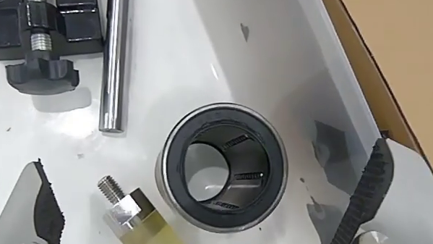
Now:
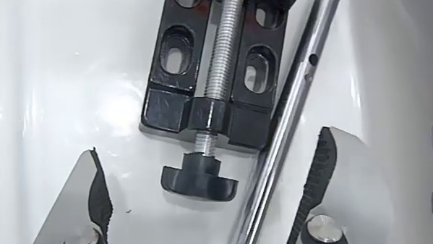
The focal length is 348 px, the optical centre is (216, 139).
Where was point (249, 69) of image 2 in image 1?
out of view
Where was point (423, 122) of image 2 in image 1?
out of view
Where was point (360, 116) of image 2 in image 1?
out of view
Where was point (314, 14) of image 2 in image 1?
out of view
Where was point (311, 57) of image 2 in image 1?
out of view
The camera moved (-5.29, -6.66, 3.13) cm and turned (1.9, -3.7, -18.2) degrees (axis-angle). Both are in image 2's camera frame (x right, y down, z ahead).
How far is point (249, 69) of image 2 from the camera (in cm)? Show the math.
Same point in image 1: out of view, so can't triangulate
Depth by eye ≈ 17.1 cm
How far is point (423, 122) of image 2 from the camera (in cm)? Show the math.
Same point in image 1: out of view, so can't triangulate
Depth by eye ≈ 14.8 cm
